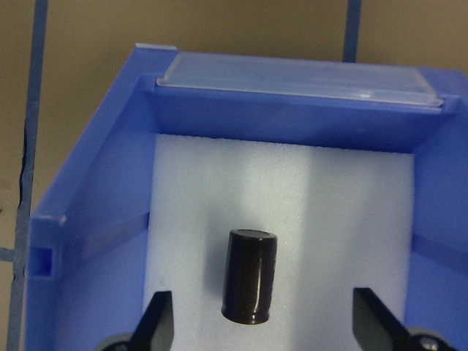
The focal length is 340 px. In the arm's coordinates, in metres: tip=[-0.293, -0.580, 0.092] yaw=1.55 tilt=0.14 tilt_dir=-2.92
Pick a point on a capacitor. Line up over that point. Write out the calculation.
Capacitor: pixel (251, 276)
Spot straight below the gripper: (259, 282)
Error right in the picture ≈ -0.004 m
Error up in the picture ≈ 0.004 m
Picture right, in the arm's axes = (cos(yaw), sin(yaw)) = (cos(1.55), sin(1.55)) = (0.021, 1.000)
Picture up, in the arm's axes = (-sin(yaw), cos(yaw)) = (-1.000, 0.021)
Move = error right · picture right + error up · picture up = -0.004 · (0.021, 1.000) + 0.004 · (-1.000, 0.021) = (-0.004, -0.004) m
New position = tip + move = (-0.293, -0.580) + (-0.004, -0.004) = (-0.297, -0.584) m
Distance to move = √((-0.004)² + (-0.004)²) = 0.006 m
Lined up already (within 0.02 m)? 0.006 < 0.02, so yes
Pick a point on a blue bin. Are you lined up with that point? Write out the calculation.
Blue bin: pixel (88, 220)
Spot straight below the gripper: (259, 282)
Error right in the picture ≈ -0.075 m
Error up in the picture ≈ 0.040 m
Picture right, in the arm's axes = (cos(yaw), sin(yaw)) = (cos(1.55), sin(1.55)) = (0.021, 1.000)
Picture up, in the arm's axes = (-sin(yaw), cos(yaw)) = (-1.000, 0.021)
Move = error right · picture right + error up · picture up = -0.075 · (0.021, 1.000) + 0.040 · (-1.000, 0.021) = (-0.042, -0.074) m
New position = tip + move = (-0.293, -0.580) + (-0.042, -0.074) = (-0.335, -0.654) m
Distance to move = √((-0.042)² + (-0.074)²) = 0.085 m
Lined up (within 0.02 m)? 0.085 ≥ 0.02, so no
